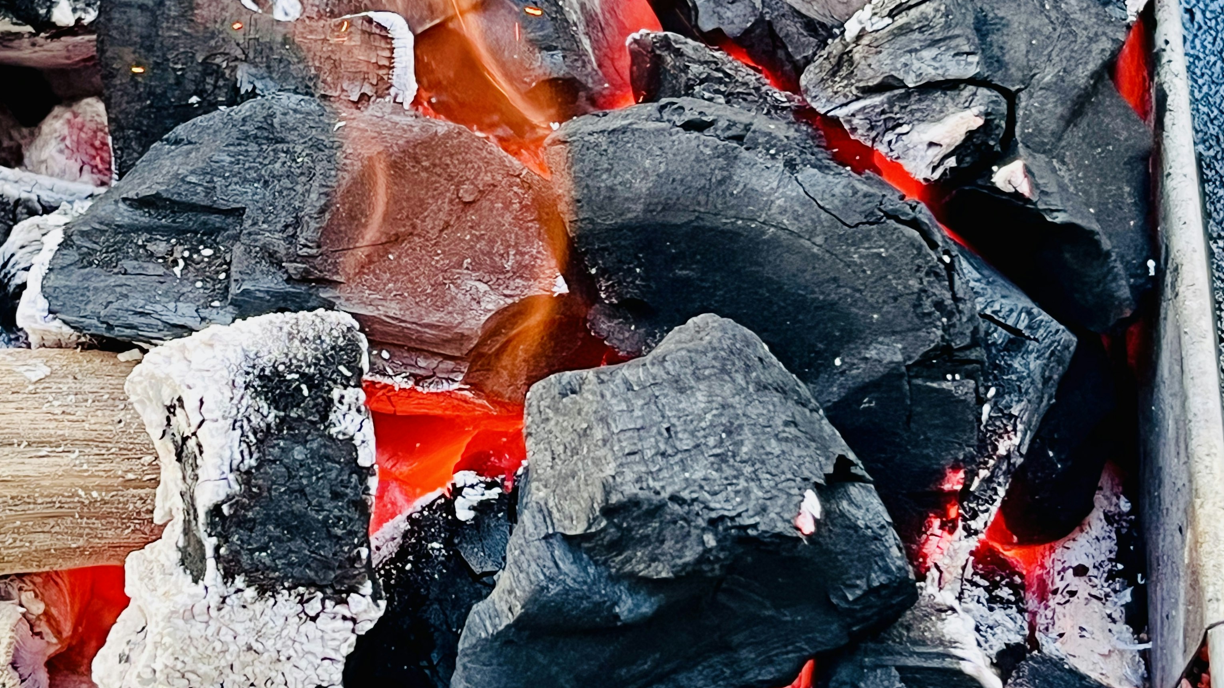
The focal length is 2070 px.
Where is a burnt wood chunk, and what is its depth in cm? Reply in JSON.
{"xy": [329, 237], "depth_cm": 45.8}
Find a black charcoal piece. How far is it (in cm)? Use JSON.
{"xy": [810, 286], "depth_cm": 44.9}
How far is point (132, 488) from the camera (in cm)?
45.6
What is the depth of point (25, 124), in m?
0.577
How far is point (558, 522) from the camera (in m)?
0.402
